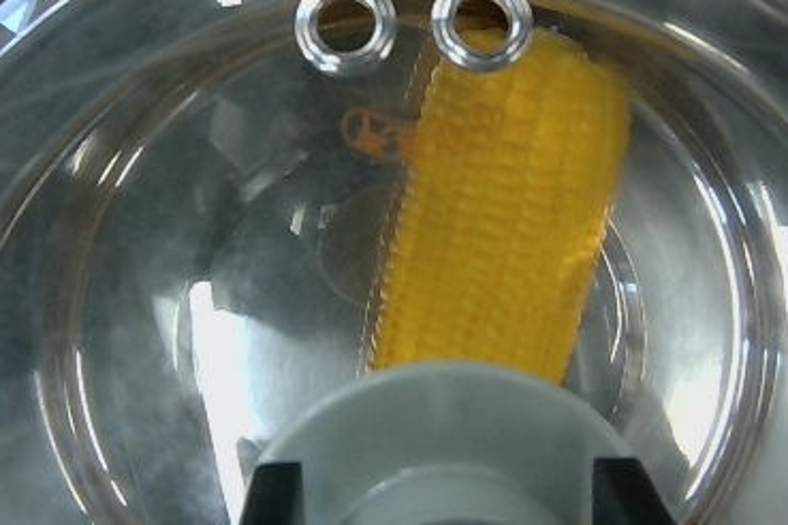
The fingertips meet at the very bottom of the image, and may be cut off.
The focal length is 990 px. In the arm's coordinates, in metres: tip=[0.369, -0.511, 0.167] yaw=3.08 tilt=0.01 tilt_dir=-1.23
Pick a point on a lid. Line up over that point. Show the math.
Lid: pixel (103, 240)
Going straight down, the gripper lands at: (447, 513)
Error right in the picture ~ -0.081 m
Error up in the picture ~ 0.029 m
Picture right, in the arm's axes = (cos(yaw), sin(yaw)) = (cos(3.08), sin(3.08)) = (-0.998, 0.062)
Picture up, in the arm's axes = (-sin(yaw), cos(yaw)) = (-0.062, -0.998)
Move = error right * picture right + error up * picture up = -0.081 * (-0.998, 0.062) + 0.029 * (-0.062, -0.998) = (0.079, -0.034) m
Goal = tip + move = (0.369, -0.511) + (0.079, -0.034) = (0.448, -0.545) m
Length of the move = sqrt(0.079**2 + (-0.034)**2) = 0.086 m
Lined up to begin with (within 0.02 m)? 0.086 >= 0.02, so no
